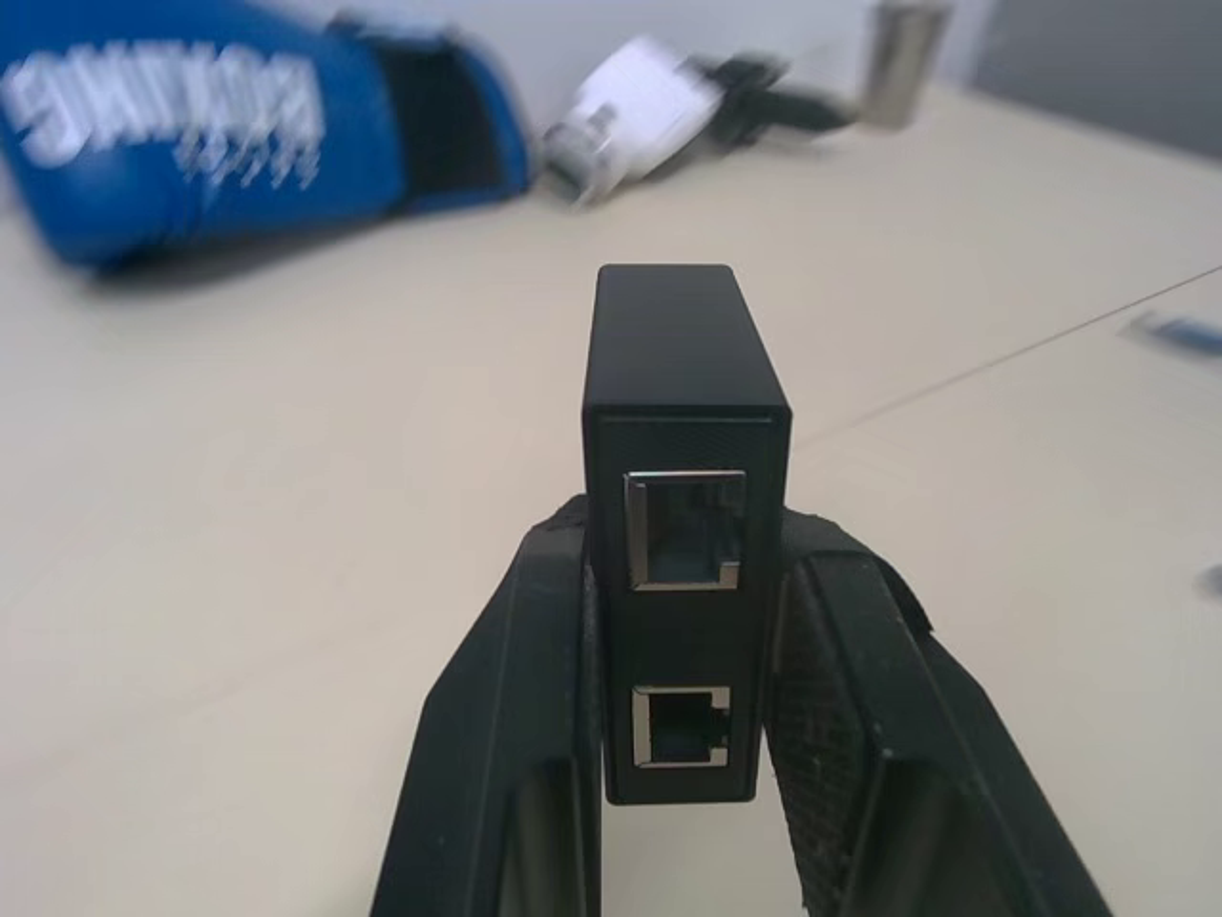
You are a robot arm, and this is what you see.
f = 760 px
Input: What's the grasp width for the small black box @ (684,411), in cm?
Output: 1.8 cm
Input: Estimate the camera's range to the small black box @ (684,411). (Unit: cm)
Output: 7.0 cm
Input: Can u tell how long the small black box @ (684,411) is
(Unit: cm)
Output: 7.0 cm
